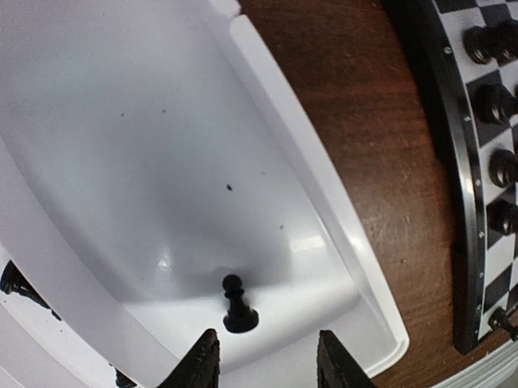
What lateral correction lines the TCP up with the black pawn seen at (241,319) in cm? 1.2 centimeters to the left
How far left/right must the TCP travel to sit in line with the white tray seen at (166,166) in cm? 3.8 centimeters to the left
Range to the black pawn seen at (241,319) in cm? 10.8 centimeters
tcp to the white tray seen at (166,166) along the approach axis, how far
In cm, please. 2.9 centimeters
In the gripper's own coordinates, how far up or down is the white tray seen at (166,166) from its approach axis in cm? 6.0 centimeters up
